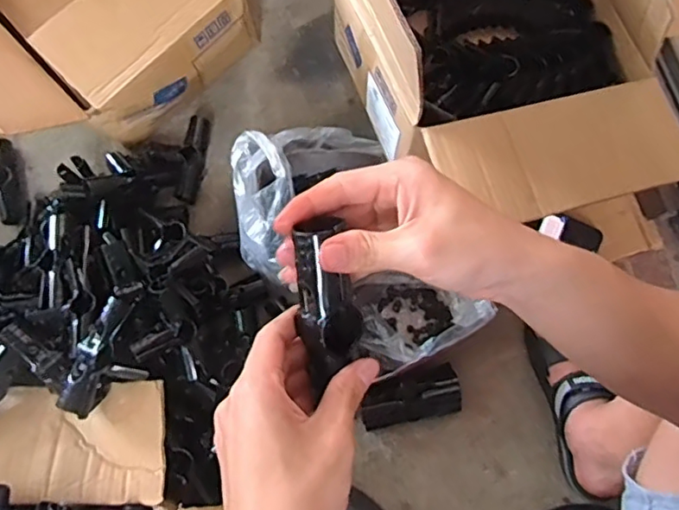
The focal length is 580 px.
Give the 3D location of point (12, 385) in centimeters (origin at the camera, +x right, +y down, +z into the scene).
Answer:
(-39.2, 15.6, 69.5)

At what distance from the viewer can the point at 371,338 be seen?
76.8cm

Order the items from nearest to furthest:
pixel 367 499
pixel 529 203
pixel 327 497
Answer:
1. pixel 327 497
2. pixel 529 203
3. pixel 367 499

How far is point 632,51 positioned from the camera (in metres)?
0.72

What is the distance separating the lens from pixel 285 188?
73.1 cm

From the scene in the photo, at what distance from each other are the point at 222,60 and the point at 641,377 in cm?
73.0

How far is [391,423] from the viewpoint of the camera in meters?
0.78

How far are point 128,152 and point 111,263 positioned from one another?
25.6 cm

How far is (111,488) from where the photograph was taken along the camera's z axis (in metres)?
0.65

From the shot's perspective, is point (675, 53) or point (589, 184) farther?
point (675, 53)

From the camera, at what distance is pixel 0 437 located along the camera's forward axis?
26.82 inches

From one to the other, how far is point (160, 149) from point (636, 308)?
28.35 inches

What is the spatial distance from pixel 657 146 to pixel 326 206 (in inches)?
19.79

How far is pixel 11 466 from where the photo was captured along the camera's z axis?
66.5 centimetres

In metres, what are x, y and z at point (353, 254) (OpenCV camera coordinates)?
(0.008, 0.000, 0.327)

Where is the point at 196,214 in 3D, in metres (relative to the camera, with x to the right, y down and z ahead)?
(-0.215, -0.061, 0.874)

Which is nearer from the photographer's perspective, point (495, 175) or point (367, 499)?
point (495, 175)

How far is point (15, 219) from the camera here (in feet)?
2.86

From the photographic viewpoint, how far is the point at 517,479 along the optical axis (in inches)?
30.40

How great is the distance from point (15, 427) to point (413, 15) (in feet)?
2.36

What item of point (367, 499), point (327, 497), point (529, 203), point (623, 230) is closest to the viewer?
point (327, 497)

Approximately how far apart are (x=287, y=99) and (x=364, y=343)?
0.41 m
